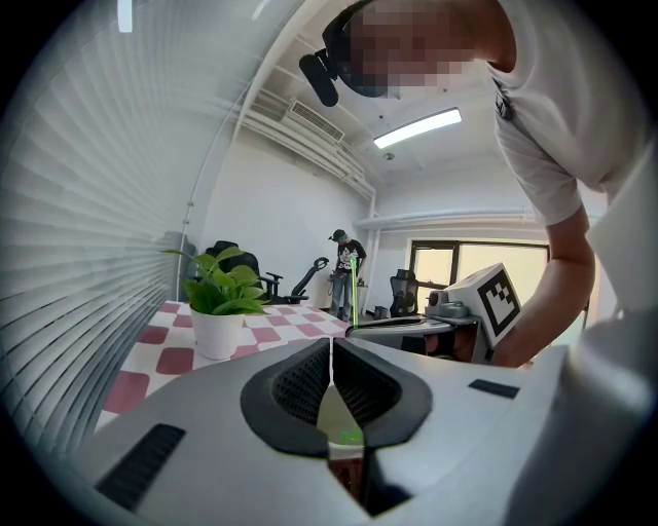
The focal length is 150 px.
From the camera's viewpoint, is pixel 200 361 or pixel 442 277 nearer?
pixel 200 361

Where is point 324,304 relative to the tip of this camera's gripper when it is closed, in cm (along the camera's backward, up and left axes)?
(-280.2, -75.5, 12.3)

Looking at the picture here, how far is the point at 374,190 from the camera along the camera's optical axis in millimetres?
3125

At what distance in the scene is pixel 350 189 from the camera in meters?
3.202

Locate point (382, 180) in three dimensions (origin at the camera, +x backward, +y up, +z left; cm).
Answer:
(-309.5, 182.7, -116.2)

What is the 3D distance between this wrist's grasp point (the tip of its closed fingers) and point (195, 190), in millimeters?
1570

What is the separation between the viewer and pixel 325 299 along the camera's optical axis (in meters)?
2.927

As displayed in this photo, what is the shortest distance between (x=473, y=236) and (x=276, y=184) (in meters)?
3.431

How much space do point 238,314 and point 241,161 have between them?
239.7 cm

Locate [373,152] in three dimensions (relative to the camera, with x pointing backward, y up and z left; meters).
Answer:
(-2.651, 2.203, -0.864)

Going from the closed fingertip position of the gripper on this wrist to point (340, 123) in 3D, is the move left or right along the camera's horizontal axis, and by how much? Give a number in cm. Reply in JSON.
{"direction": "right", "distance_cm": 17.0}

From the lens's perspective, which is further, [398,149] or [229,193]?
[398,149]

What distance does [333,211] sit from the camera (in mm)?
2964

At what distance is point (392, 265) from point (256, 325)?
10.068 ft

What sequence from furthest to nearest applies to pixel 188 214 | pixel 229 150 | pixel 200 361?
pixel 229 150, pixel 188 214, pixel 200 361

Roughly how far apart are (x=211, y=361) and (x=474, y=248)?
134.24 inches

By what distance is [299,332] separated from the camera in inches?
15.61

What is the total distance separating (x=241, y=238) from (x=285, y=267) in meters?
0.811

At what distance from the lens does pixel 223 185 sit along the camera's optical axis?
65.33 inches

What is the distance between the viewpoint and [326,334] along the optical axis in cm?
40.8

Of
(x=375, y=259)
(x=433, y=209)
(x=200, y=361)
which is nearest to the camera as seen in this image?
(x=200, y=361)

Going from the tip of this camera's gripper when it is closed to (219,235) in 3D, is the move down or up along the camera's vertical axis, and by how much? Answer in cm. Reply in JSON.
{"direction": "up", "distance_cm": 39.9}

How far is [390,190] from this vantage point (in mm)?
3043

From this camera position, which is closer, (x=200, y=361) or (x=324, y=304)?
(x=200, y=361)

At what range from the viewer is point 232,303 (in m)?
0.220

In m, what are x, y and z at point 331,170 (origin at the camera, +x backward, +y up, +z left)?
(-2.552, 1.677, -0.022)

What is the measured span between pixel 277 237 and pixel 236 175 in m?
1.073
